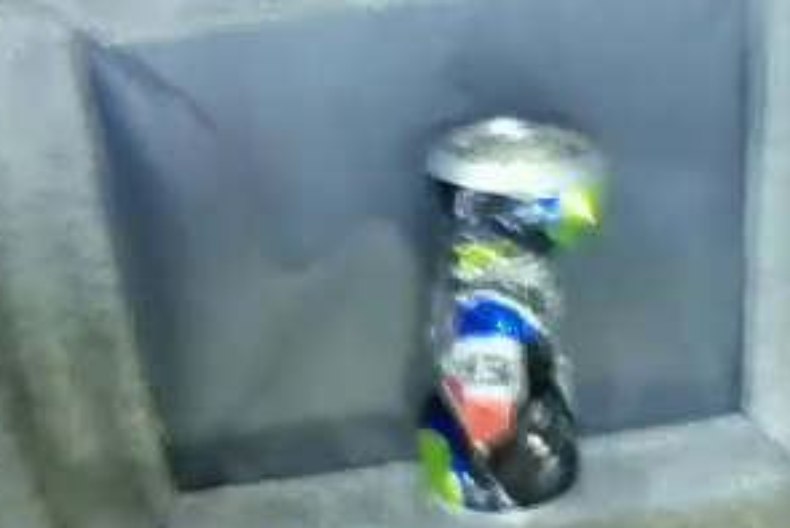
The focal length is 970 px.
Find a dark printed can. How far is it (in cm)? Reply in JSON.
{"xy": [520, 180], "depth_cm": 25.3}
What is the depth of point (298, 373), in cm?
31.6
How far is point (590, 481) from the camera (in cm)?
34.2
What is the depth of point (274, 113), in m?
0.280
